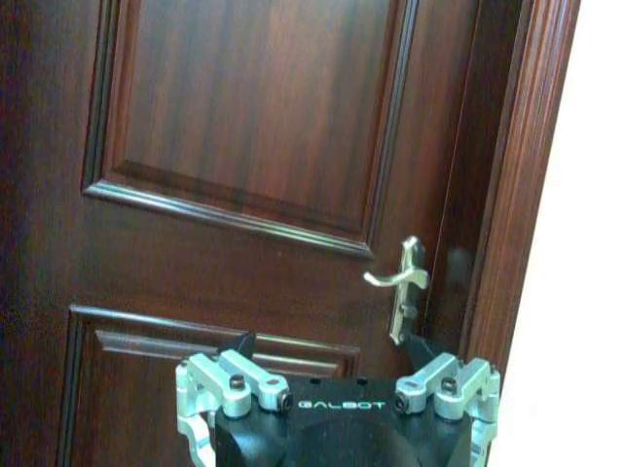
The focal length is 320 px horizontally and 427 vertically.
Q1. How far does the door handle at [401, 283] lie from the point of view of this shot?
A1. 22.1 in

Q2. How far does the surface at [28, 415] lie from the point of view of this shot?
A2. 18.9 in

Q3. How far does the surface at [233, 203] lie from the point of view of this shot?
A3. 20.0 in

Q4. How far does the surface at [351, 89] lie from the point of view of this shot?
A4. 20.7 in

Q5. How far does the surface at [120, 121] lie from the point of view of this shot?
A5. 18.3 in

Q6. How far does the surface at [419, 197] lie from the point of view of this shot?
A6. 22.4 in

